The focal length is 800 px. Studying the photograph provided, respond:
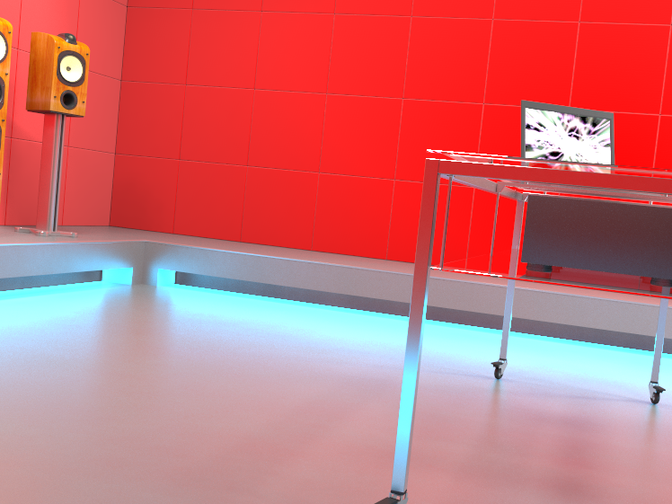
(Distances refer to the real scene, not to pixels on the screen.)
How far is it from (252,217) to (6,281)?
1.75 m

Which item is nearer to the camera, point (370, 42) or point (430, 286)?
point (430, 286)

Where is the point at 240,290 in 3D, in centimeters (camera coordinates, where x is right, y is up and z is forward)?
(-55, -22, 462)

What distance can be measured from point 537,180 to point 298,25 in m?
4.03

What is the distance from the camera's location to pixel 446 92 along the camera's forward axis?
480cm

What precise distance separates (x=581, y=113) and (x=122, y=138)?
371cm

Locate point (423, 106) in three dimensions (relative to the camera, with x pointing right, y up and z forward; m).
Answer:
(0.54, 0.89, 4.85)

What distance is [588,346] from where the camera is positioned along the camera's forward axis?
3866 millimetres

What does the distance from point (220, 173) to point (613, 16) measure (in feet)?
8.58

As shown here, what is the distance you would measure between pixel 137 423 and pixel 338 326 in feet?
6.08

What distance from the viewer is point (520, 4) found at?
15.2 feet

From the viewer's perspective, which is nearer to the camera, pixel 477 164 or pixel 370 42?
pixel 477 164

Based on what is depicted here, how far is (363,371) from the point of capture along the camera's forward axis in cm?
279

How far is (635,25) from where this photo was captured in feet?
14.6

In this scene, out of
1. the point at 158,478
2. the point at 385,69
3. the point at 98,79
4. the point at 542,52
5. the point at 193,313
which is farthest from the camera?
the point at 98,79

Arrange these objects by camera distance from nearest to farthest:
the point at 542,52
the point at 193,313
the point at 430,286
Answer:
the point at 193,313 → the point at 430,286 → the point at 542,52

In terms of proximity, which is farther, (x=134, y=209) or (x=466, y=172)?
(x=134, y=209)

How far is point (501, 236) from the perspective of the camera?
471cm

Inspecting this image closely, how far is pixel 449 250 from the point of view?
4.82 metres

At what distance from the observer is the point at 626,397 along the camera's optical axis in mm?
2764

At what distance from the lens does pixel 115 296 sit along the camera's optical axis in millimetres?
4031

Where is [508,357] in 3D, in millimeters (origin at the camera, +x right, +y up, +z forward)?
(730, -446, 3351)

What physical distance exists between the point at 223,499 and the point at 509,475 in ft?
2.22
